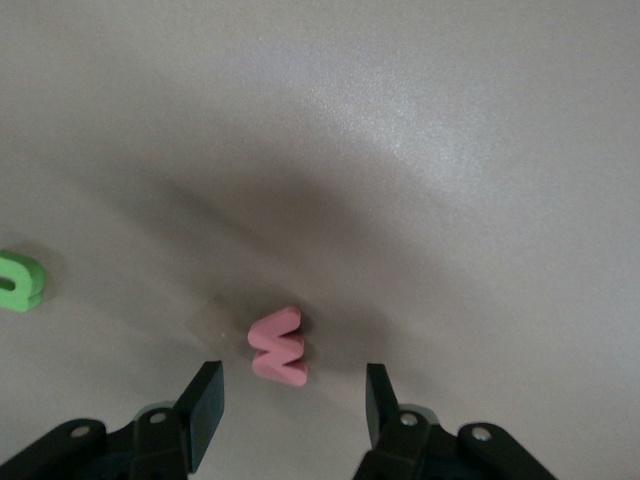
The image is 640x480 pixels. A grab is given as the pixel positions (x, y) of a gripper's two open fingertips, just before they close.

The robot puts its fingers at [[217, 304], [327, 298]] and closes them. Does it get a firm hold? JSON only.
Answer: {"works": false, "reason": "slips"}

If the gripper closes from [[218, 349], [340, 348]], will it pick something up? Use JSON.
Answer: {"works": true}

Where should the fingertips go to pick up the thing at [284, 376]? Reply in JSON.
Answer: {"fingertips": [[228, 344], [329, 342]]}

